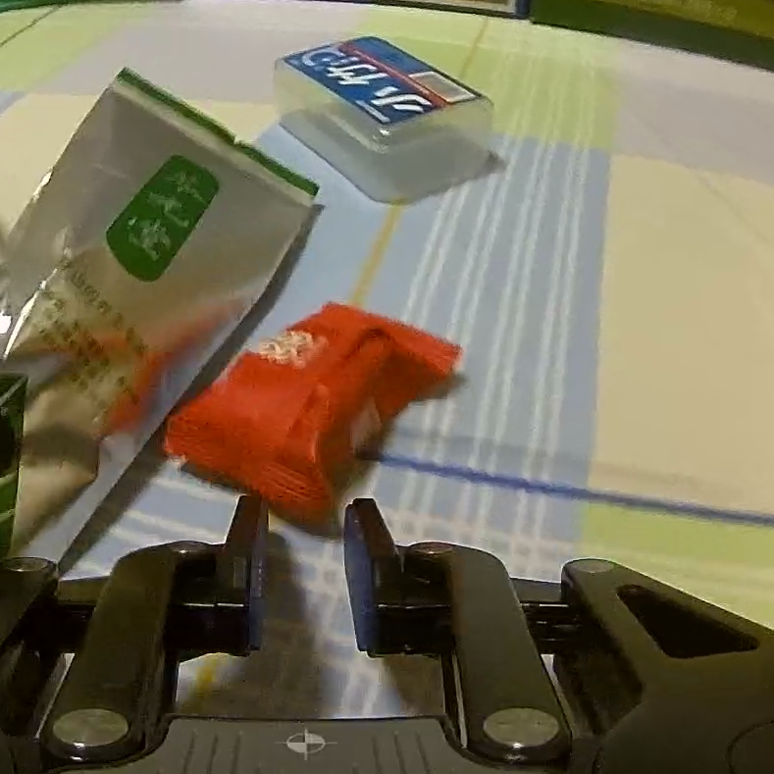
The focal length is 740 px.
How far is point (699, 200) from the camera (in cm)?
26.2
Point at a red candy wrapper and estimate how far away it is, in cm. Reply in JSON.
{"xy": [282, 430], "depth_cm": 16.8}
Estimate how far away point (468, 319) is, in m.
0.220
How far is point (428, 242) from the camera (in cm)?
24.8
